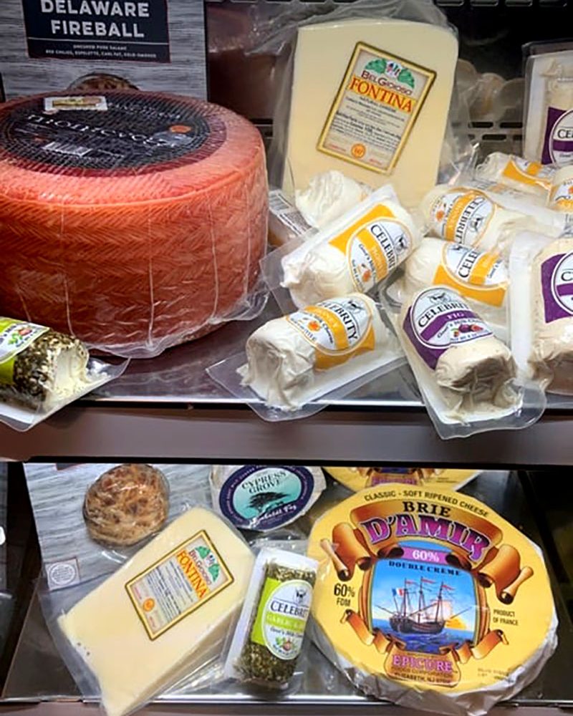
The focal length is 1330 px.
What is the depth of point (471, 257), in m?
1.097
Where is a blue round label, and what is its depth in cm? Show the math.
Location: (266, 495)
Endpoints: (219, 505), (314, 485)
Apparent size = sqrt((314 - 219)**2 + (505 - 485)**2) = 97 px
Physical size ~ 9.6 cm
Distance = focal length * physical size / apparent size = 1330 * 9.6 / 97 = 131.6 cm
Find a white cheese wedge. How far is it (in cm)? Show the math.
Location: (371, 103)
Endpoints: (292, 192), (417, 23)
Apparent size = sqrt((417 - 292)**2 + (192 - 23)**2) = 210 px
Physical size ~ 18.9 cm
Distance = focal length * physical size / apparent size = 1330 * 18.9 / 210 = 119.7 cm
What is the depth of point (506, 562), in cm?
124.5
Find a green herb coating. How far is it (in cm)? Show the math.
Location: (259, 654)
Endpoints: (259, 682), (286, 568)
Apparent size = sqrt((286 - 259)**2 + (682 - 568)**2) = 117 px
Physical size ~ 10.5 cm
Distance = focal length * physical size / apparent size = 1330 * 10.5 / 117 = 119.4 cm
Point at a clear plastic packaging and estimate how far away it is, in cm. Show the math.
Location: (310, 358)
Endpoints: (227, 389), (390, 329)
Apparent size = sqrt((390 - 227)**2 + (389 - 329)**2) = 174 px
Physical size ~ 13.4 cm
Distance = focal length * physical size / apparent size = 1330 * 13.4 / 174 = 102.4 cm
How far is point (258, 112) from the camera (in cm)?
127.1
